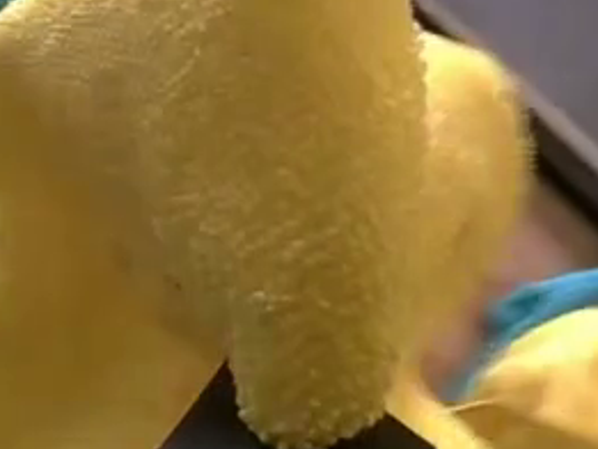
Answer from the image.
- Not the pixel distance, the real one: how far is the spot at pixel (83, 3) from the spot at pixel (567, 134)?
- 38 centimetres
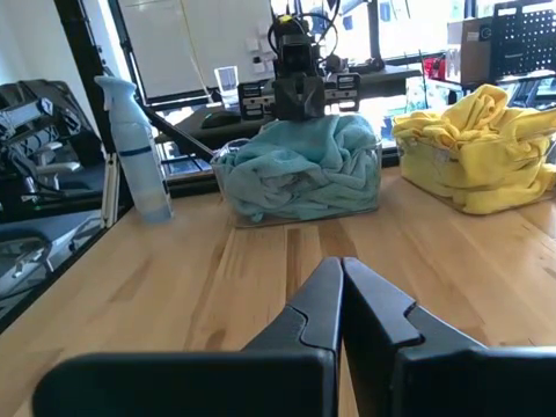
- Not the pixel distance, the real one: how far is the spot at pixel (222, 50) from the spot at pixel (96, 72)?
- 224 centimetres
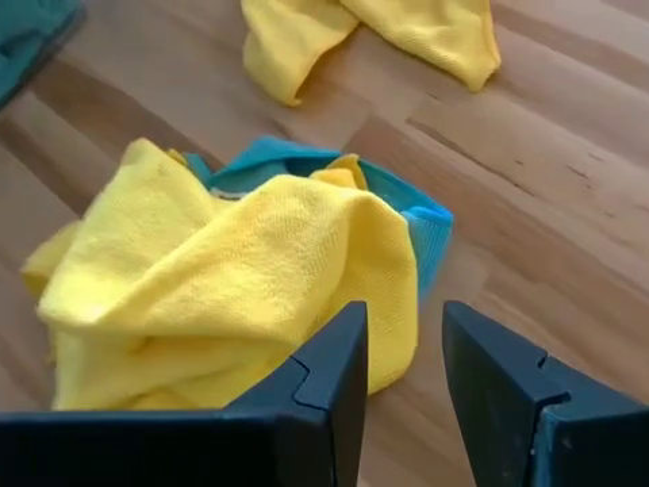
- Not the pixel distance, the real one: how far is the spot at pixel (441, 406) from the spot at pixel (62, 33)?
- 40 centimetres
